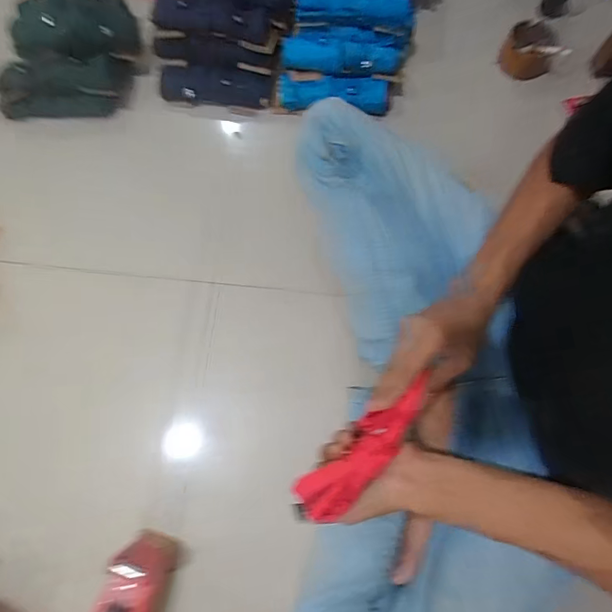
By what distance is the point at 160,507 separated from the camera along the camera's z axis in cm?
55.0

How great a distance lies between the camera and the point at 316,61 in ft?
2.211

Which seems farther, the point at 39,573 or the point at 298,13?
the point at 298,13

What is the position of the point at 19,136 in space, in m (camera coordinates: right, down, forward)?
(-0.509, -0.301, 0.724)

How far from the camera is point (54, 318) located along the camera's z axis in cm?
63.2

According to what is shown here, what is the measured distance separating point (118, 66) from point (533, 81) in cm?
74.2

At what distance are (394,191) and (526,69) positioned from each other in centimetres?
49.2

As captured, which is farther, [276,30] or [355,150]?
[276,30]

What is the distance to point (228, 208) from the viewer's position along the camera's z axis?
2.120ft

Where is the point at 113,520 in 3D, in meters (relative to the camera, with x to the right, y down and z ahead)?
(-0.260, 0.290, 0.553)

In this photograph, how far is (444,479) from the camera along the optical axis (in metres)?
0.363

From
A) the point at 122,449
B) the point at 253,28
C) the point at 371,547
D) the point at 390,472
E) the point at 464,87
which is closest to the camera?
the point at 390,472

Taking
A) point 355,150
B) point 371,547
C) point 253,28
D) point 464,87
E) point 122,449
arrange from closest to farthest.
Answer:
point 371,547
point 355,150
point 122,449
point 253,28
point 464,87

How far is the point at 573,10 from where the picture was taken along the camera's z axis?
83.5 centimetres

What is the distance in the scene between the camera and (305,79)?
68.3 cm

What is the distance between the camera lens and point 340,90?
2.255ft

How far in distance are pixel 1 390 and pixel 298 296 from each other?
461 mm

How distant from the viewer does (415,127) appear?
0.686m

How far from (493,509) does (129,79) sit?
827 mm

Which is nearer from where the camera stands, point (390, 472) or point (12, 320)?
point (390, 472)

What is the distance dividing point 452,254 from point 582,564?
0.316 meters

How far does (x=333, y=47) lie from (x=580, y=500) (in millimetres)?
701

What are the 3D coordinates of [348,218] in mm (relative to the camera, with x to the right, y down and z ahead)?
(54, -109, 511)
